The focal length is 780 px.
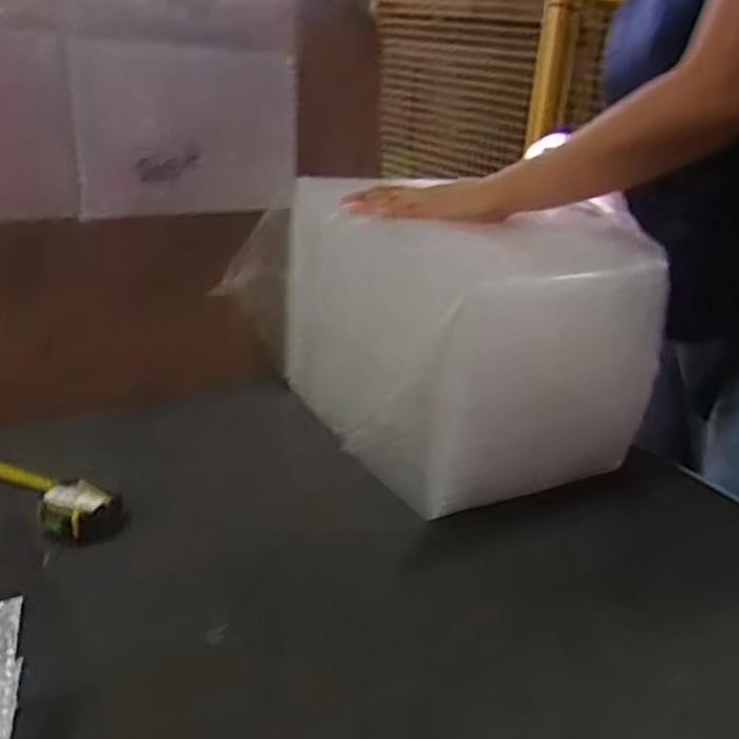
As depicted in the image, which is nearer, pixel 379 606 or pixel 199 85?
pixel 379 606

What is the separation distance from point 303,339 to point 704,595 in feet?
1.836

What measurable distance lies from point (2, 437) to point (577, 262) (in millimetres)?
611

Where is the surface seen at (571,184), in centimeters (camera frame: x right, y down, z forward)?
(18.4, -16.8, 71.1)

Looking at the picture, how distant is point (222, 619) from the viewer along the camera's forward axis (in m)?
0.600

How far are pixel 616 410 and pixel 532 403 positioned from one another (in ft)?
0.276

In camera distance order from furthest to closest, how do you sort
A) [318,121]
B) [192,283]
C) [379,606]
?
[318,121] → [192,283] → [379,606]

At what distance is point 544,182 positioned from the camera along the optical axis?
2.350 ft

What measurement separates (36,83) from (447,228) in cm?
41.1

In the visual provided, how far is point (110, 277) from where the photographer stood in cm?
86.3

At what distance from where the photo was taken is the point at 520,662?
0.539 metres

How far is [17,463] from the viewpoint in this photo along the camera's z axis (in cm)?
77.3

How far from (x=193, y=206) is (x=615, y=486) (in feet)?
1.983

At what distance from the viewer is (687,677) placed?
95.7 cm

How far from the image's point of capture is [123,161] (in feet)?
2.686

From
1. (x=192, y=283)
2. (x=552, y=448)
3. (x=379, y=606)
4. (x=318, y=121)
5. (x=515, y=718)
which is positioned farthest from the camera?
(x=318, y=121)

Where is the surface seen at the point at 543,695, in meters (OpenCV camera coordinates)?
(0.117, 0.219, 0.517)

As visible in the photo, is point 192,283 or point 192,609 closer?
point 192,609

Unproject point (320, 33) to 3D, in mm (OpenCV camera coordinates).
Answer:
(-89, -624, 1481)

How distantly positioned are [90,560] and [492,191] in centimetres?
48.4

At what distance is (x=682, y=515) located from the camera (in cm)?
89.0

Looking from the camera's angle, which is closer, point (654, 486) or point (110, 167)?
point (110, 167)

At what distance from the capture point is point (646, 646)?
0.995 metres
